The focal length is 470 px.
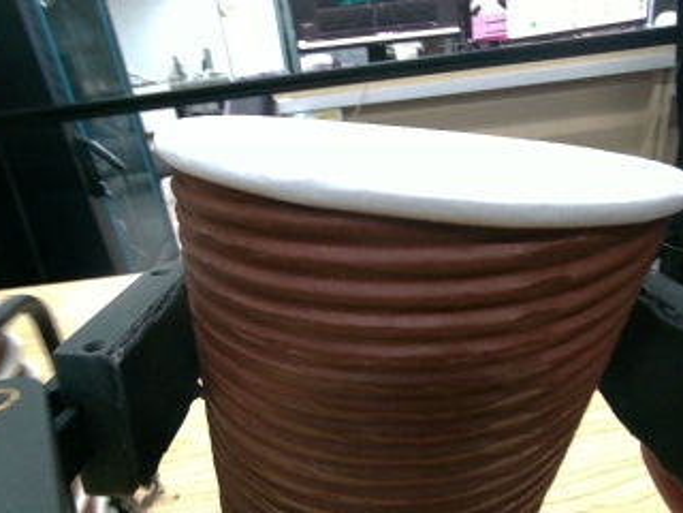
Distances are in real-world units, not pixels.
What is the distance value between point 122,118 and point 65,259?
632mm

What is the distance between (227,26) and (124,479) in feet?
13.705

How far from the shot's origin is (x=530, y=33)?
1.664 metres

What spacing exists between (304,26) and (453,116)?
0.665 m

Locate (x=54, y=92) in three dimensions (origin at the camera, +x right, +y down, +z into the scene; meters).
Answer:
(-0.776, -0.443, 1.270)

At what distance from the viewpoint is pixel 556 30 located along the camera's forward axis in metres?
1.654

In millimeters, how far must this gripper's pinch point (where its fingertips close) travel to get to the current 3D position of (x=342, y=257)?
63

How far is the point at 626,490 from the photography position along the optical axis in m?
0.196

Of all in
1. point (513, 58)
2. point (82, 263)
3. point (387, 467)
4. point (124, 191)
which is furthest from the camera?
point (124, 191)

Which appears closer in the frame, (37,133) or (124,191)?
(37,133)

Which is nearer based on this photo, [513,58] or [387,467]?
[387,467]

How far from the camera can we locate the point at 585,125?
4.688 ft

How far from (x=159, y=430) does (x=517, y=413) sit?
0.055m

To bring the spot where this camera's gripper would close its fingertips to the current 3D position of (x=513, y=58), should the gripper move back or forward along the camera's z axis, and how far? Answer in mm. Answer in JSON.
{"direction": "forward", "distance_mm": 926}

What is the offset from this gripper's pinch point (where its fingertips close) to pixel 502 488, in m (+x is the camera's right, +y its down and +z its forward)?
(0.011, 0.027, -0.046)

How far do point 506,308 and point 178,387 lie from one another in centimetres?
5.7

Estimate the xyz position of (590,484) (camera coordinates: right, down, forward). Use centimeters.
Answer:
(11.0, 10.1, 20.1)

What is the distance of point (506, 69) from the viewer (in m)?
1.344

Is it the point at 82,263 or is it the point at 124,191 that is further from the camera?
the point at 124,191

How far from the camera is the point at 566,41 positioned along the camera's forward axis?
102.5 centimetres

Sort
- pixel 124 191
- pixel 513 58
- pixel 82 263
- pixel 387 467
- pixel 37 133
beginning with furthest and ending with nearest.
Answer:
pixel 124 191
pixel 82 263
pixel 37 133
pixel 513 58
pixel 387 467

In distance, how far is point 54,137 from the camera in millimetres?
1293

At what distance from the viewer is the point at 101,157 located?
4.789 ft

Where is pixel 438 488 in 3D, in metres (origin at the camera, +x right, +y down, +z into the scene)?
(0.013, 0.031, 0.062)

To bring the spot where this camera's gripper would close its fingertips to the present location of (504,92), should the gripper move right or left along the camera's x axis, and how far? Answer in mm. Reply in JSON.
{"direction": "right", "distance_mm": 486}

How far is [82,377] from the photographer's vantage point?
0.064 m
